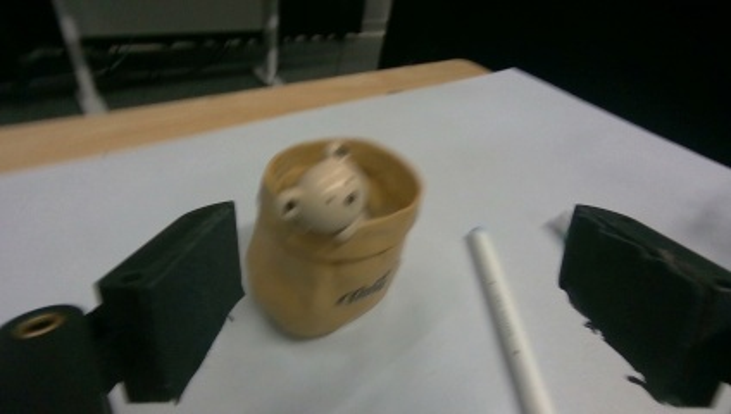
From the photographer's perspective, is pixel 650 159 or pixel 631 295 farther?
pixel 650 159

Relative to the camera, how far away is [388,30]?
151.6 cm

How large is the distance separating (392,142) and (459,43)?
3.261ft

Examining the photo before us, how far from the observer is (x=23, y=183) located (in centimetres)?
23.7

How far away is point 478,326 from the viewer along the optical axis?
0.720 ft

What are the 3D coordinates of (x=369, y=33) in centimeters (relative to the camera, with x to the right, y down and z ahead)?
(3.1, -127.4, 273.4)

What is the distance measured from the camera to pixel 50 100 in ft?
4.599

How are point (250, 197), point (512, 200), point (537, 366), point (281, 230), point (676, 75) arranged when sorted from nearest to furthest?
point (281, 230) → point (537, 366) → point (250, 197) → point (512, 200) → point (676, 75)

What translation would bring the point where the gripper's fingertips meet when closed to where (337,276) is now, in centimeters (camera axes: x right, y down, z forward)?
(-2.2, 2.3, 5.2)

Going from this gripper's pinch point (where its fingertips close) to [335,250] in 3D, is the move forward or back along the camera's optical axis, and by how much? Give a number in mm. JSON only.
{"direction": "forward", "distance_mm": 41}

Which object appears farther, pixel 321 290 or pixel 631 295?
pixel 321 290

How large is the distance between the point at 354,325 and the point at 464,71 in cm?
54.9

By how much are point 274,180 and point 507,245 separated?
0.613 feet

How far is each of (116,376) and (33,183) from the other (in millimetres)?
248

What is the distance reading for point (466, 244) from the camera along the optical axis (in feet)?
0.898

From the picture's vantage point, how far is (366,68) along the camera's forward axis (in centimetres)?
223.5

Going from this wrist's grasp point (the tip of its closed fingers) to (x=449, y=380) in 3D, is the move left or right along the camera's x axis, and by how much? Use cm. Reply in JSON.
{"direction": "right", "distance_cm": 3.3}

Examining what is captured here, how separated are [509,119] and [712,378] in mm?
446

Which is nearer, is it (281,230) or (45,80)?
(281,230)

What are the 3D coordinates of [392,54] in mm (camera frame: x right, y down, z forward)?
(109, -628, 1532)

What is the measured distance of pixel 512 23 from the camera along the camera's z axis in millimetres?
996

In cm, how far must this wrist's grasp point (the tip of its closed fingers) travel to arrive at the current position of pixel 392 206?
8.8

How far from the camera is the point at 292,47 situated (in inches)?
89.49

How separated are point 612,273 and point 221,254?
0.270 ft

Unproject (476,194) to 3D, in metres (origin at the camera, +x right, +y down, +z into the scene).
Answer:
(0.097, -0.012, 0.326)

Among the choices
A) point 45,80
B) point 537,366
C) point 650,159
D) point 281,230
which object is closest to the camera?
point 281,230

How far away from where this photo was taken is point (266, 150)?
0.316 metres
